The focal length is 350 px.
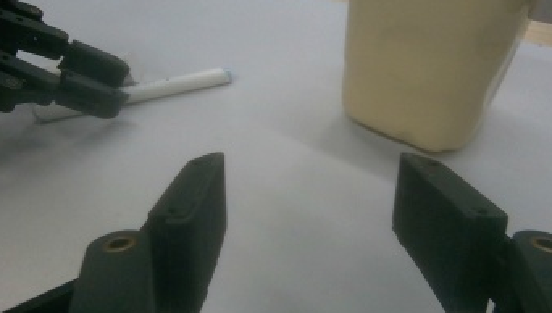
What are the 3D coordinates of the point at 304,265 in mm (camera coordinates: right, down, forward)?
(14, 53, 170)

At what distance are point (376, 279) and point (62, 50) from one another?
0.807ft

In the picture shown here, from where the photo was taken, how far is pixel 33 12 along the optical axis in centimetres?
23.4

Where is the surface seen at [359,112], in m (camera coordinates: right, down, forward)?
(0.053, -0.029, 0.224)

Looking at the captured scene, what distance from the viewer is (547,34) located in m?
0.349

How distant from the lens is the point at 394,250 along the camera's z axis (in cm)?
17.3

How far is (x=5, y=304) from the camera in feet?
0.543

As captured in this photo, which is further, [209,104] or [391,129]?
[209,104]

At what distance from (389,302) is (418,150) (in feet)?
0.330

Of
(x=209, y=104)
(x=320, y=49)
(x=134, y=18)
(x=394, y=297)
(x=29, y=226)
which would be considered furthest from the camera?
(x=134, y=18)

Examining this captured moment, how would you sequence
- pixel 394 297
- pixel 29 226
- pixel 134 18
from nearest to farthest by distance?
pixel 394 297 < pixel 29 226 < pixel 134 18

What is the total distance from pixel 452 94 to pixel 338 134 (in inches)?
3.00

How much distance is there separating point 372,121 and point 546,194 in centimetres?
10.3

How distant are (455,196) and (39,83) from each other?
21.9cm

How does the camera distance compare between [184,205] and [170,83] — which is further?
[170,83]

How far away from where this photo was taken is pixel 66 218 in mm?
198

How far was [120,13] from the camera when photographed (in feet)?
1.281

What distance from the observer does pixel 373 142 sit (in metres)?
0.226

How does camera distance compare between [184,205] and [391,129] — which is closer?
[184,205]

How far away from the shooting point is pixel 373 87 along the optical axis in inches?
8.02

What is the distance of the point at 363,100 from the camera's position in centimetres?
21.5

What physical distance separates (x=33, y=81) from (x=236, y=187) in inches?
5.08

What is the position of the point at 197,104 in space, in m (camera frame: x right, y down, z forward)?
(-0.059, -0.040, 0.266)
